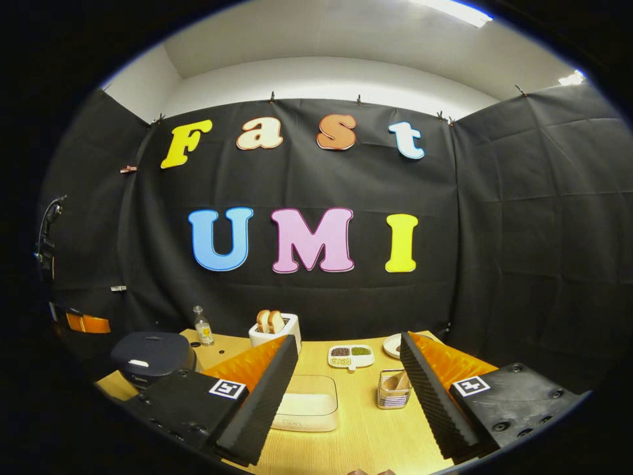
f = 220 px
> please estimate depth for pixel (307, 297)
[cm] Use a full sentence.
In camera coordinates, pixel (307, 297) has a depth of 90.0 centimetres.
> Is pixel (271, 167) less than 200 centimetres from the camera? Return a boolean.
True
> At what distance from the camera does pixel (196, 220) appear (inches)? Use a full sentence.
The estimated depth of pixel (196, 220) from the camera is 34.6 inches.
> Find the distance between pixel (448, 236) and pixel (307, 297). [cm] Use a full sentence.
The vector from pixel (448, 236) to pixel (307, 297) has a length of 81.3 centimetres.
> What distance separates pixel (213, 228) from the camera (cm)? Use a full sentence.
In camera coordinates, pixel (213, 228) has a depth of 88.7 centimetres.
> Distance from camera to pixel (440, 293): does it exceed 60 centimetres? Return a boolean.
True
